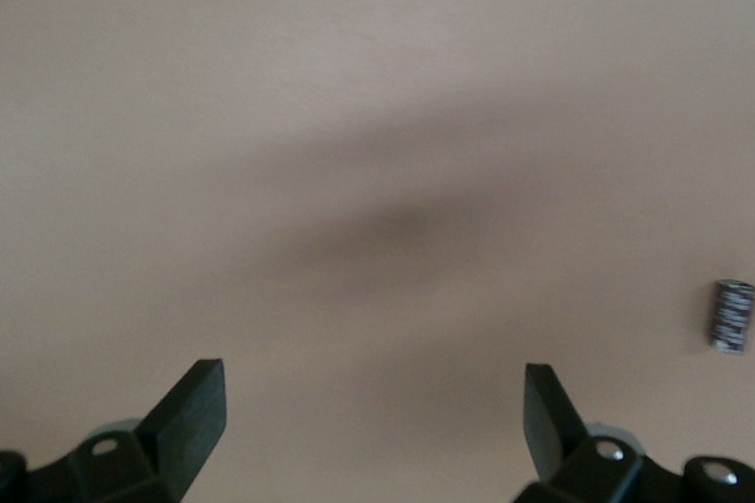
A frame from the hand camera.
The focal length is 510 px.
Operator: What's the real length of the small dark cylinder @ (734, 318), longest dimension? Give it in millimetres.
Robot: 66 millimetres
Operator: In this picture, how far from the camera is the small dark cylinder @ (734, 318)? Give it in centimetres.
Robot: 45.0 centimetres
